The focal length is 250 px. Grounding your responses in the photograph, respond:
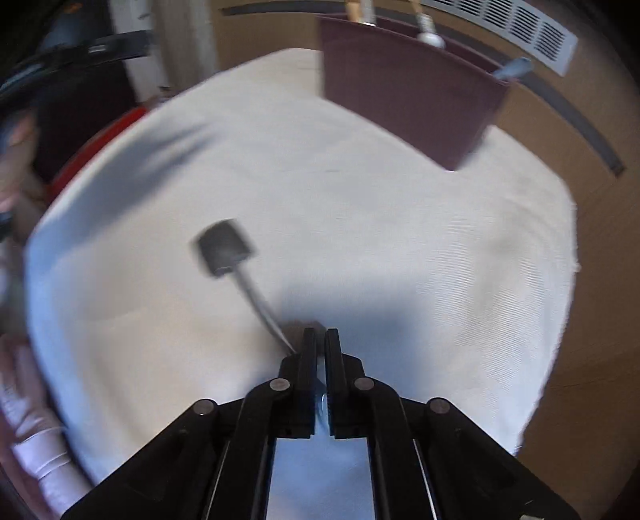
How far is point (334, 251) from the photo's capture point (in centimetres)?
15.0

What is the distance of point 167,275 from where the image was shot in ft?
0.46

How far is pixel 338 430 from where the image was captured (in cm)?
6.9

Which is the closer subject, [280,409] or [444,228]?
[280,409]

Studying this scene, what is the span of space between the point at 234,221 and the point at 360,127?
15.2 cm

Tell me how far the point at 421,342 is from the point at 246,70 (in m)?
0.43

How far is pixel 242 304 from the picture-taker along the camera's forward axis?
0.14 m

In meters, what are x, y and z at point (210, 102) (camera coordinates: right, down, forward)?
(-0.136, -0.213, 0.236)

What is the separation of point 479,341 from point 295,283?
0.12 metres

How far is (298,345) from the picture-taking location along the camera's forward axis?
0.415ft

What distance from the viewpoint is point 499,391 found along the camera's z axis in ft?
0.35

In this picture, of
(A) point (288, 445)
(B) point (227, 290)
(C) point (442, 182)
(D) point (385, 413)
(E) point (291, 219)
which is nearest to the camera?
(D) point (385, 413)

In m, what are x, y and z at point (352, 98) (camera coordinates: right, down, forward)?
(0.035, -0.175, 0.204)

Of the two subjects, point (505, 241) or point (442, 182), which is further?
point (442, 182)

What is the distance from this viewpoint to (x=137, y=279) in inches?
5.47

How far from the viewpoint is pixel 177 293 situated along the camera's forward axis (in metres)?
0.14

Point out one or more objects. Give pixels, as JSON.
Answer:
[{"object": "small metal spatula", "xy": [228, 248]}]

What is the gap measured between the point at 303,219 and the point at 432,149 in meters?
0.14
